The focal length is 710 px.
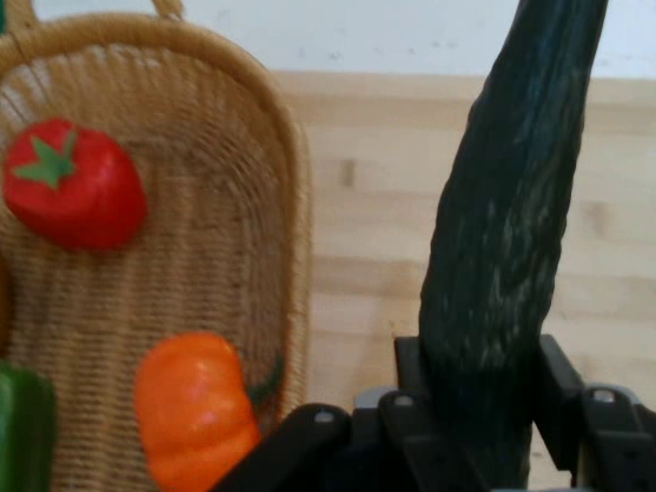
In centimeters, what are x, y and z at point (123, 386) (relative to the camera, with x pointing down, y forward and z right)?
(8.0, 41.0, -11.6)

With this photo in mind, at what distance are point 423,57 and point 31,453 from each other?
352 millimetres

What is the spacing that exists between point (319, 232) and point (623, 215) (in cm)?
18.2

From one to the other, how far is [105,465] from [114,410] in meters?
0.030

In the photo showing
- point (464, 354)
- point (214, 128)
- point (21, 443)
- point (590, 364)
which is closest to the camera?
point (464, 354)

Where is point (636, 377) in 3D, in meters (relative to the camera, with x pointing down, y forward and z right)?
(0.071, 0.383, 0.166)

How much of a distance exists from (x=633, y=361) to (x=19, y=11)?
0.404 m

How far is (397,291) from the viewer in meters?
0.420

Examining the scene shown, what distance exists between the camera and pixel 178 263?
1.437 ft

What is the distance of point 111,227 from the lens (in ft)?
1.342

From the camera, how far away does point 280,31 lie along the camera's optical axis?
52.8 centimetres

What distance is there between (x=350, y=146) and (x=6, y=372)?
0.240 meters

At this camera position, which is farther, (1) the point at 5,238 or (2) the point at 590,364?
(1) the point at 5,238

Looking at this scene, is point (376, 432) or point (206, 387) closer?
point (376, 432)

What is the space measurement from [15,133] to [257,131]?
16.2 centimetres

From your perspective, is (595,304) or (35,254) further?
(35,254)

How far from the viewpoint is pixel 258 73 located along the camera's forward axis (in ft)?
1.326

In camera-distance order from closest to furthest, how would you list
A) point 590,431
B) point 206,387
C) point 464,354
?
point 590,431
point 464,354
point 206,387

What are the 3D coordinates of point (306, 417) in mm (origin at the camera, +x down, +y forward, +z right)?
(32, 134, -4)

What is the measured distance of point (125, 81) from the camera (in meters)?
0.472

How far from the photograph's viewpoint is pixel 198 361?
32.8cm

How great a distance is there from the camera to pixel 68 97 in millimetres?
473

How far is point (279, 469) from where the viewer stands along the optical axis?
0.378ft
